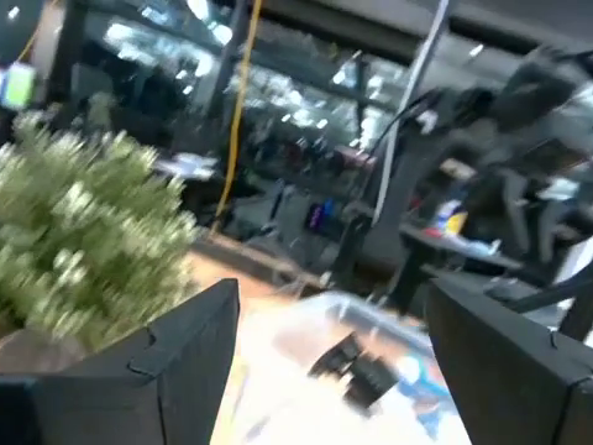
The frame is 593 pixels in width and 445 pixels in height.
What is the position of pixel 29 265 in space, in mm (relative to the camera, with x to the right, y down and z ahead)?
(-156, 25, 226)

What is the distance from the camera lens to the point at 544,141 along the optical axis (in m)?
0.392

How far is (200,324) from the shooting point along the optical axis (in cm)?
7.4

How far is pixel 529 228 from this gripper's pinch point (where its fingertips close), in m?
0.353

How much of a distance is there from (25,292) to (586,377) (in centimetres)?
26.1

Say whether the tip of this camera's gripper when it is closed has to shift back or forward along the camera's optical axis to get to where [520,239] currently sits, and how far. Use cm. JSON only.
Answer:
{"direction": "forward", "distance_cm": 24.9}

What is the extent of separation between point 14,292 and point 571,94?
50.2 cm

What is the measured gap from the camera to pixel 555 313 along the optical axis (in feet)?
2.358

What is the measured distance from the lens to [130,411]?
4.7 cm

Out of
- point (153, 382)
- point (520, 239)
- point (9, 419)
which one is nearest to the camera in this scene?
point (9, 419)

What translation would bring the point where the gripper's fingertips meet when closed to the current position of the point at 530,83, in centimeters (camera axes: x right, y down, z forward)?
(23.6, -16.4, 31.1)

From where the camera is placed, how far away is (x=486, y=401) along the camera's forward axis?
0.233 ft

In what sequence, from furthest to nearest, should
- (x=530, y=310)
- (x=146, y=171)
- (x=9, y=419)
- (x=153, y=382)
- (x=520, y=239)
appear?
(x=530, y=310) > (x=520, y=239) > (x=146, y=171) > (x=153, y=382) > (x=9, y=419)

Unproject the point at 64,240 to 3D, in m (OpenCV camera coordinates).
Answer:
(-0.139, 0.011, 0.235)

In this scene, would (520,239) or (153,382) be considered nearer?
(153,382)

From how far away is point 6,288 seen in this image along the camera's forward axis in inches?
8.81

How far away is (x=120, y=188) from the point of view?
0.263 meters

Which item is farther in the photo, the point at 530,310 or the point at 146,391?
the point at 530,310

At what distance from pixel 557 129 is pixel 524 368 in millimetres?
401

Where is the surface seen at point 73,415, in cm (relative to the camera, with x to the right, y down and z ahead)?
(-2.1, 1.8, 3.6)

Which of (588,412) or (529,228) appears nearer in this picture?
(588,412)

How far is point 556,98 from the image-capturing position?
1.346 ft

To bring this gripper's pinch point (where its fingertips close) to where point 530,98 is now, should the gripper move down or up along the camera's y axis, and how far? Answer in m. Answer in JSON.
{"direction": "up", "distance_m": 0.149}

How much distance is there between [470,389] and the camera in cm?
7.7

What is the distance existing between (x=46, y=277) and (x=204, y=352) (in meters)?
0.202

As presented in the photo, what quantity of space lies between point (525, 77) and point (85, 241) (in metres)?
0.443

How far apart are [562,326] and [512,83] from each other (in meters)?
0.485
